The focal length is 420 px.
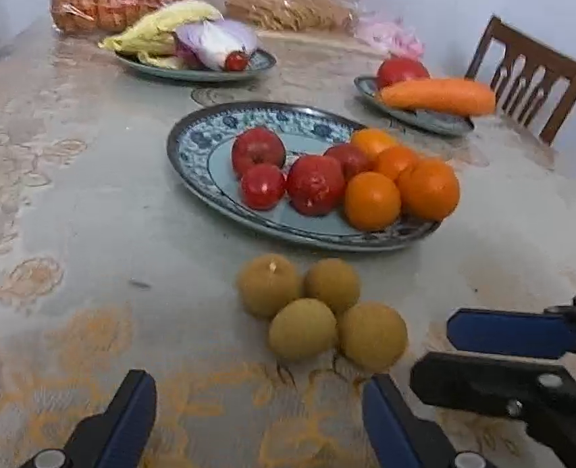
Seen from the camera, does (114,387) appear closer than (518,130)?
Yes

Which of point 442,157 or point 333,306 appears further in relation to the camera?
point 442,157

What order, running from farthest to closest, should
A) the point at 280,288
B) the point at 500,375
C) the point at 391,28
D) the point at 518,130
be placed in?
the point at 391,28
the point at 518,130
the point at 280,288
the point at 500,375

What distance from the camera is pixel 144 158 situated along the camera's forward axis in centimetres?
25.3

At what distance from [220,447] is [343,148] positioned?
0.18m

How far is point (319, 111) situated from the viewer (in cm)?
32.5

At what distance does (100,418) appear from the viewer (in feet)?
0.27

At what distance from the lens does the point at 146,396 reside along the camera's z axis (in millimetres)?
105

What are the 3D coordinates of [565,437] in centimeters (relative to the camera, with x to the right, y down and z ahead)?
(7.2, 4.9, 7.8)

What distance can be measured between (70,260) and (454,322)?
0.570 feet

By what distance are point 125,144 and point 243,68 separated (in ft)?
0.53

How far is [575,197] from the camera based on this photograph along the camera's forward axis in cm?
41.5

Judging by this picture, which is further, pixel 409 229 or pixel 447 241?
pixel 447 241

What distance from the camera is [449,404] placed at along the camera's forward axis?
12.0cm

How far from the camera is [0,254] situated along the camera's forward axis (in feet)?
0.53

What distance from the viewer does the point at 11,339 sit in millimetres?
131

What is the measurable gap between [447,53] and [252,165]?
158.9 centimetres

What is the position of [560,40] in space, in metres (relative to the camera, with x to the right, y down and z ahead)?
(0.971, -0.704, 1.109)

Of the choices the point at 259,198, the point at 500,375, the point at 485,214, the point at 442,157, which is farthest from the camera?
the point at 442,157

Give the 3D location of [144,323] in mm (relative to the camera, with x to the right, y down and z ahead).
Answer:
(-57, 35, 154)

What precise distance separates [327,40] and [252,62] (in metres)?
0.31

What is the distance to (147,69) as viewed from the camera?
35.4 cm

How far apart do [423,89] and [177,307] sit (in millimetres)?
344
